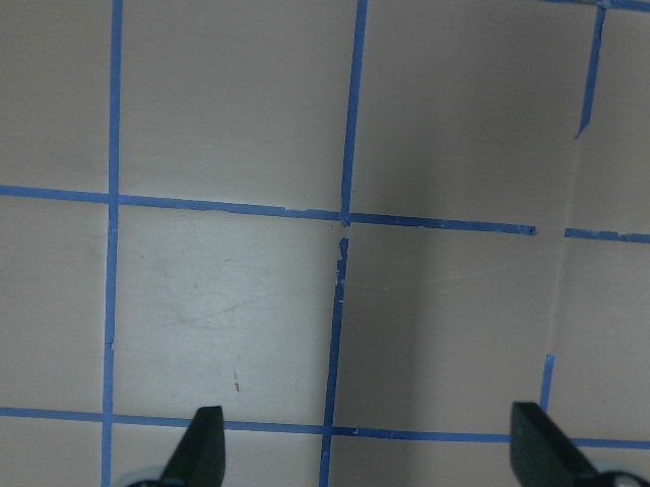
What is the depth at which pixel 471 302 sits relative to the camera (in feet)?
1.668

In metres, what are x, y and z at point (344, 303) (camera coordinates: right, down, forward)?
(0.018, 0.063, 0.504)

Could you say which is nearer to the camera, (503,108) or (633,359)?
(503,108)

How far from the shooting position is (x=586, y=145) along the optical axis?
0.491 meters

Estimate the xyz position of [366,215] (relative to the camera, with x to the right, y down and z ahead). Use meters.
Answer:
(0.040, -0.031, 0.493)

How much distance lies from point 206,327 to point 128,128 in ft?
0.719

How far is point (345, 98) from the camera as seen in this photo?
477 millimetres

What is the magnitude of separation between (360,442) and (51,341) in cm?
35.1

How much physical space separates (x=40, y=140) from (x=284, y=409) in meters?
0.377

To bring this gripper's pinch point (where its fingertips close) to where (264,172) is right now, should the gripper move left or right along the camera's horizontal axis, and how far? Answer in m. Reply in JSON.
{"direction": "left", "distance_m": 0.077}

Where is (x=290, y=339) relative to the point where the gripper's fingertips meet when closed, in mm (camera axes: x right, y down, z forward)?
(-52, 44, 347)

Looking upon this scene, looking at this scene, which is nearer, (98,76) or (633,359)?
(98,76)

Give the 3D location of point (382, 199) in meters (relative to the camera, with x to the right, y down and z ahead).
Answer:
(0.057, -0.048, 0.491)

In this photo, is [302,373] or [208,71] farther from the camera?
[302,373]

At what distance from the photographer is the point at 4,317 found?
493 millimetres

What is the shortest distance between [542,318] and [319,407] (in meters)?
0.263

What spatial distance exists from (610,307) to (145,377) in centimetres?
51.1

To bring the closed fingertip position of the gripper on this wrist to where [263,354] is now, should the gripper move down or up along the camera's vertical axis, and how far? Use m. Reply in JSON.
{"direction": "down", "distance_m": 0.061}

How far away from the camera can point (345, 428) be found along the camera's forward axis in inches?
20.55

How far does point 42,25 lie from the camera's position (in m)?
0.458

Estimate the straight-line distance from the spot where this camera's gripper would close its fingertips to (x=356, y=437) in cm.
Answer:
39.6

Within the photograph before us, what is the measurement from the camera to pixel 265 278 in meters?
0.498

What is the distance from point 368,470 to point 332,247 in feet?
0.842

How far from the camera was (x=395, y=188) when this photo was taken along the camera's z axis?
490 millimetres

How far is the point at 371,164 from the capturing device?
0.487 meters
